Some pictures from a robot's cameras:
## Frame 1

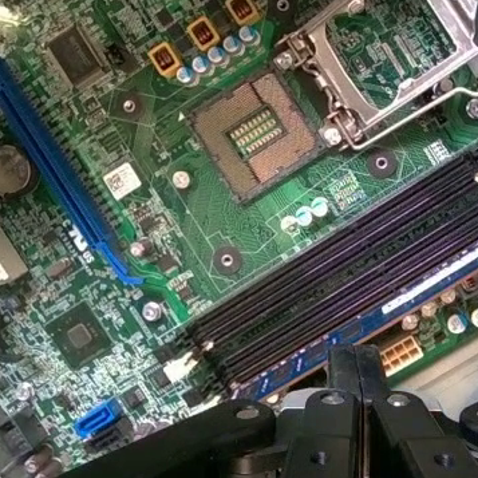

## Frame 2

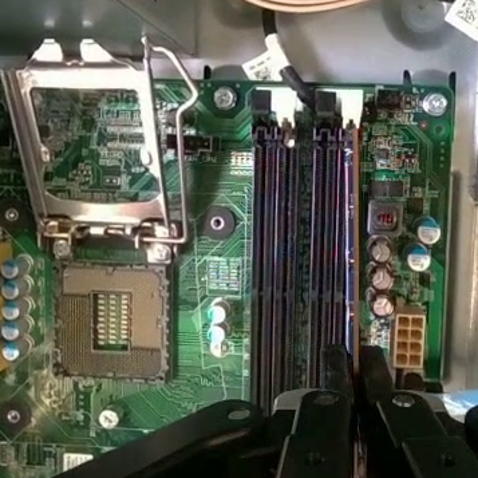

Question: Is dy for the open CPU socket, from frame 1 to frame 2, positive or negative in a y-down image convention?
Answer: positive

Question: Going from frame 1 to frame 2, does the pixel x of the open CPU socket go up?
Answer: no

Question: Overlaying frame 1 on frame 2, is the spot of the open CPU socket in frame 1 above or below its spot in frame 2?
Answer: above

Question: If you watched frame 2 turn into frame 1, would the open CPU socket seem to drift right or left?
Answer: right

